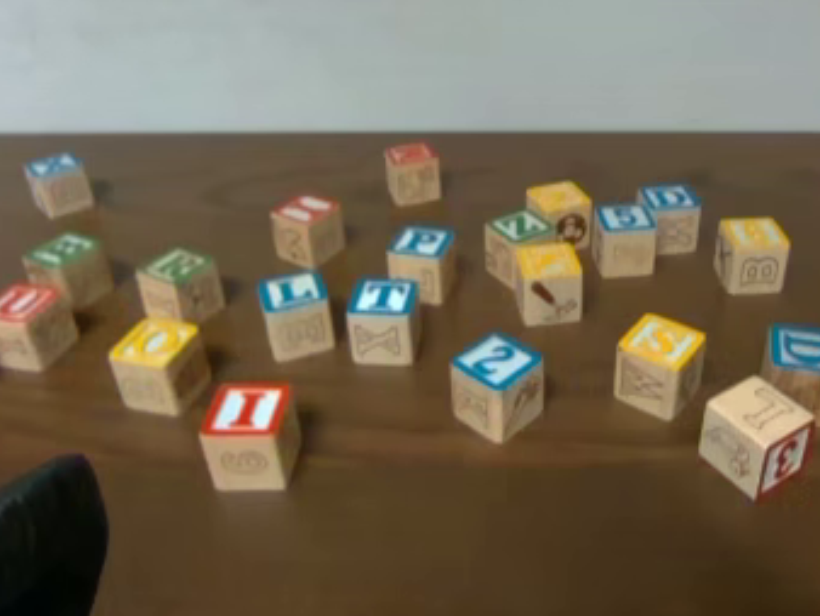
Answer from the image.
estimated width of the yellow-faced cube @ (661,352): 1.5 inches
